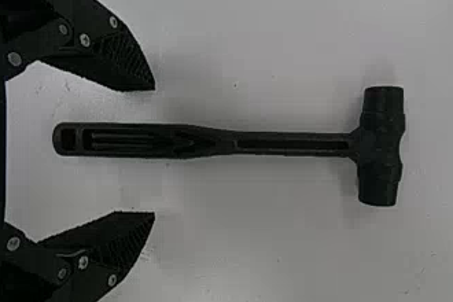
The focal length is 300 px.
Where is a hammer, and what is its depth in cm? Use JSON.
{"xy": [148, 142], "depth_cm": 17.3}
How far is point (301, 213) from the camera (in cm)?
19.6
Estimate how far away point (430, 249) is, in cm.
19.9
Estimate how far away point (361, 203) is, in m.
0.196
